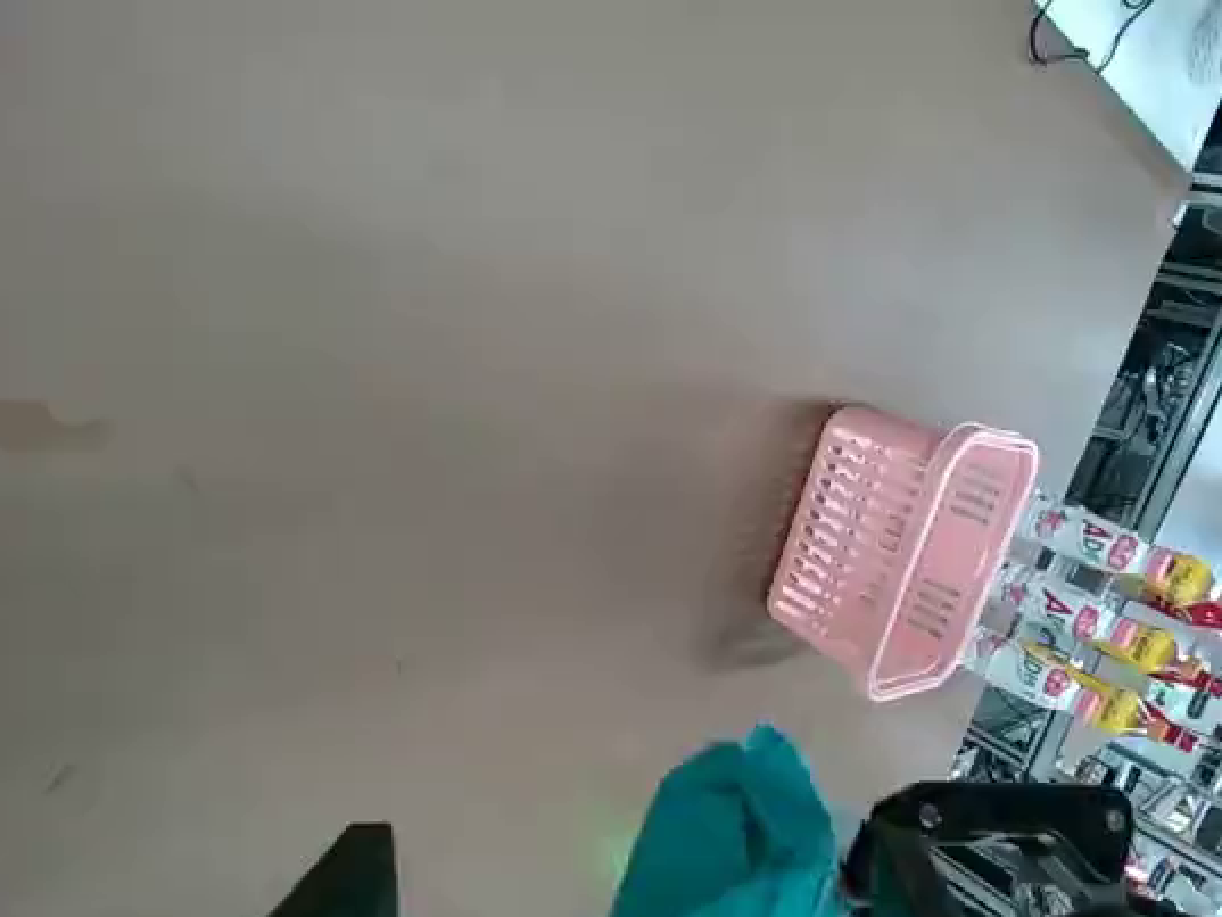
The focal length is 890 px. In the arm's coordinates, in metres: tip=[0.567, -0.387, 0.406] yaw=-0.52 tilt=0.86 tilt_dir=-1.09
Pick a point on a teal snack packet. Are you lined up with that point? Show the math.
Teal snack packet: at (727, 888)
Going straight down, the gripper lands at: (63, 346)
Error right in the picture: about 0.030 m
Error up in the picture: about -0.044 m
Picture right, in the arm's axes = (cos(yaw), sin(yaw)) = (cos(-0.52), sin(-0.52)) = (0.868, -0.497)
Picture up, in the arm's axes = (-sin(yaw), cos(yaw)) = (0.497, 0.868)
Move = error right * picture right + error up * picture up = 0.030 * (0.868, -0.497) + (-0.044) * (0.497, 0.868) = (0.004, -0.053) m
Goal = tip + move = (0.567, -0.387) + (0.004, -0.053) = (0.571, -0.440) m
Length of the move = sqrt(0.004^2 + (-0.053)^2) = 0.053 m
Lined up (within 0.02 m)? 0.053 >= 0.02, so no
